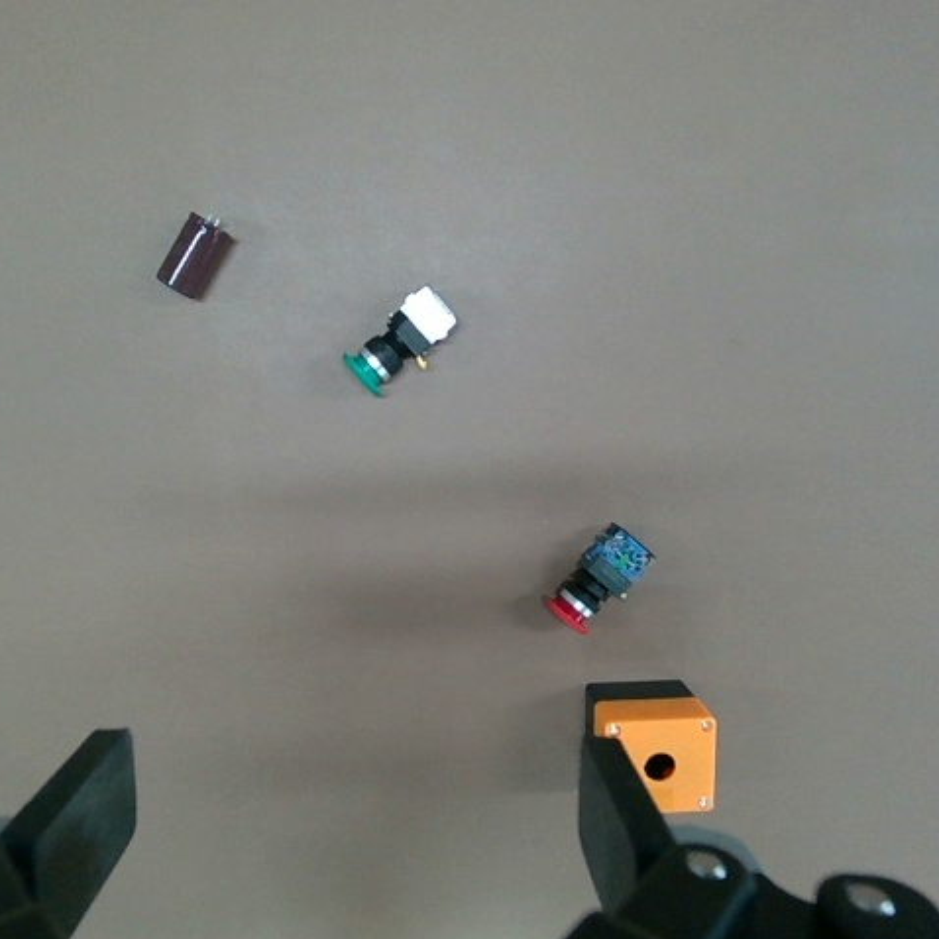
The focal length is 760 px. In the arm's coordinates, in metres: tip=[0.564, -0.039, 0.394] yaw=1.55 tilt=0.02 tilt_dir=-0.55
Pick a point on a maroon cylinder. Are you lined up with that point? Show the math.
Maroon cylinder: pixel (201, 246)
Spot straight below the gripper: (397, 486)
Error right in the picture ~ -0.128 m
Error up in the picture ~ 0.166 m
Picture right, in the arm's axes = (cos(yaw), sin(yaw)) = (cos(1.55), sin(1.55)) = (0.021, 1.000)
Picture up, in the arm's axes = (-sin(yaw), cos(yaw)) = (-1.000, 0.021)
Move = error right * picture right + error up * picture up = -0.128 * (0.021, 1.000) + 0.166 * (-1.000, 0.021) = (-0.169, -0.125) m
Target = tip + move = (0.564, -0.039) + (-0.169, -0.125) = (0.395, -0.164) m
Distance to move = sqrt((-0.169)**2 + (-0.125)**2) = 0.210 m
Lined up (within 0.02 m)? 0.210 >= 0.02, so no
